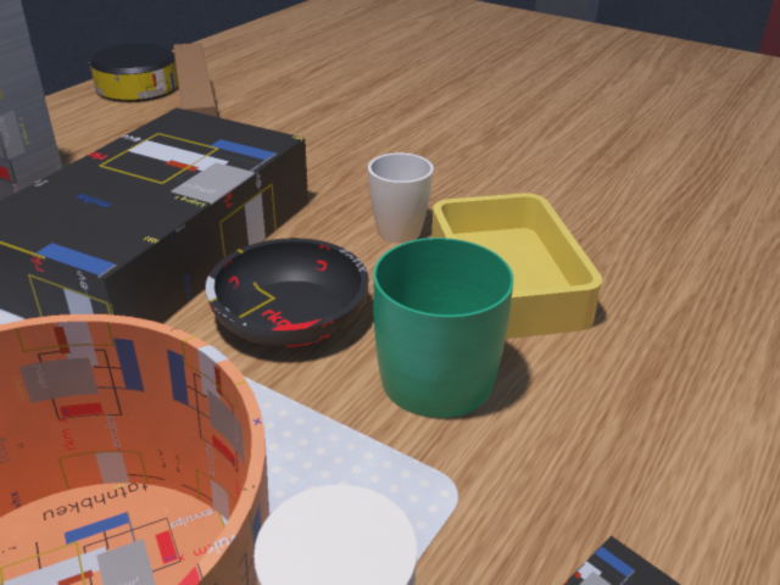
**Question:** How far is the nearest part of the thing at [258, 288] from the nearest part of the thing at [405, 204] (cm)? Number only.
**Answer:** 5.4

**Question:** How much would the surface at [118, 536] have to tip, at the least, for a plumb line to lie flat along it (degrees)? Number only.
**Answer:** 90

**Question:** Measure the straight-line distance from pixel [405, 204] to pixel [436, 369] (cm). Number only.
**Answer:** 18.0

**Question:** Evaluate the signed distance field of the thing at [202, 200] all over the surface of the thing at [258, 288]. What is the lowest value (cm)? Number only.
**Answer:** 1.5

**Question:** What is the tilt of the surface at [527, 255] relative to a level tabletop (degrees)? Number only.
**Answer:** 0

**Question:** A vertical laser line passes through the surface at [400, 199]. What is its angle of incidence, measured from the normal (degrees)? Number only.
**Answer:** 86

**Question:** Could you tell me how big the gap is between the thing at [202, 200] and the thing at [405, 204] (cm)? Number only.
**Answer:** 5.9

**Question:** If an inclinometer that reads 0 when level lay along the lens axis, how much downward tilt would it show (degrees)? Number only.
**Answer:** 36

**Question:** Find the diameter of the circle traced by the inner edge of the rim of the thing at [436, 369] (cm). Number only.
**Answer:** 7.1

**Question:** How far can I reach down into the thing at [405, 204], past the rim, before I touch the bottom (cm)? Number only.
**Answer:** 4.8

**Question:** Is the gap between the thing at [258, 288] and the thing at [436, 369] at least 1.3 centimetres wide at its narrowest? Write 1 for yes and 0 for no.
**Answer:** 1

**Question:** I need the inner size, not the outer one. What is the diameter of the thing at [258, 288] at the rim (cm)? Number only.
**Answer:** 9.1

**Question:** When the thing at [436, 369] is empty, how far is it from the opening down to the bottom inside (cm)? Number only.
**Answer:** 6.7

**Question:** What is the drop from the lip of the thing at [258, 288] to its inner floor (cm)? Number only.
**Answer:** 2.3

